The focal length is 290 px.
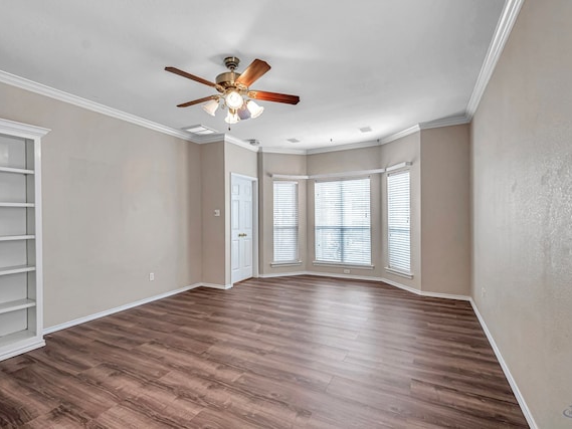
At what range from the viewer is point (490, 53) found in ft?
8.99

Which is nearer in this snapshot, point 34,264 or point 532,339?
point 532,339

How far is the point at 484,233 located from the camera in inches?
137

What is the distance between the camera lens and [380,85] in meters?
3.46

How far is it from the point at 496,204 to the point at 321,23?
2.30 m

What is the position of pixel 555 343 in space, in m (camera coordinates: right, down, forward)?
(1.40, 0.67, 1.57)

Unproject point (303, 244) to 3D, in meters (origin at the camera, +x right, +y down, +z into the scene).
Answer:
(0.39, 0.69, 6.78)

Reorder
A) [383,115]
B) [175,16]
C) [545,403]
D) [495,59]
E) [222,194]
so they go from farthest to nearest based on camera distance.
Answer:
[222,194] > [383,115] > [495,59] > [175,16] > [545,403]

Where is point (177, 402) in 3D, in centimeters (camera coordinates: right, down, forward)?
(-81, 140, 218)

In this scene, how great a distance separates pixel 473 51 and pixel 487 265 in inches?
86.6

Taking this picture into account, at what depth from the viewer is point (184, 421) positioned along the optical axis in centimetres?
198

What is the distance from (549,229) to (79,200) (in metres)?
4.59

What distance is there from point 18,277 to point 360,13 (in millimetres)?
4177

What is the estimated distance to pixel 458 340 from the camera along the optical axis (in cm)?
326

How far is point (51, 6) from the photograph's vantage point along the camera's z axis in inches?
82.0

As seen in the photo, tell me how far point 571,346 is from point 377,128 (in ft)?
14.1

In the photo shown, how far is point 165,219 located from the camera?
16.4ft

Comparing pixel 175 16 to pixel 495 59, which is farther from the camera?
pixel 495 59

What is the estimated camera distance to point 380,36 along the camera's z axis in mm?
2501

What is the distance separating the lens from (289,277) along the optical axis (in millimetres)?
6425

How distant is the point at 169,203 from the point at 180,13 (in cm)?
342

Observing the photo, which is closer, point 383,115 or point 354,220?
point 383,115

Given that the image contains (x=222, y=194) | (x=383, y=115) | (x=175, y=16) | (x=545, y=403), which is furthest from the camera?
(x=222, y=194)
